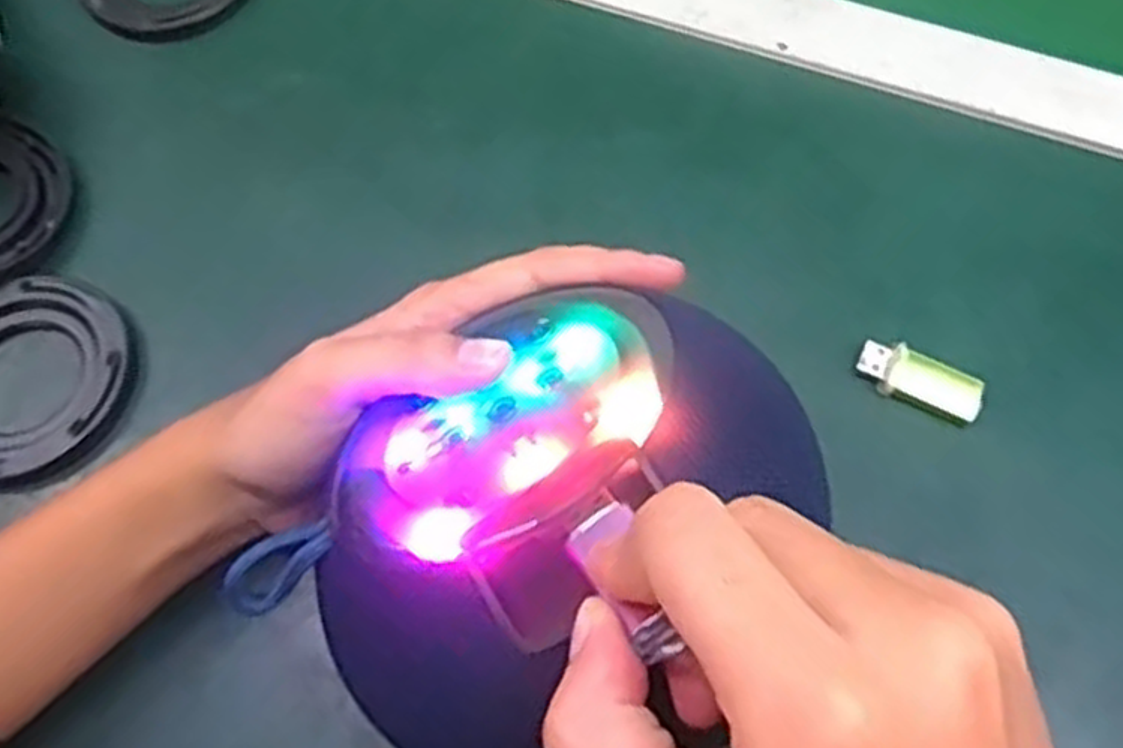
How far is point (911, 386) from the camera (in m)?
0.369
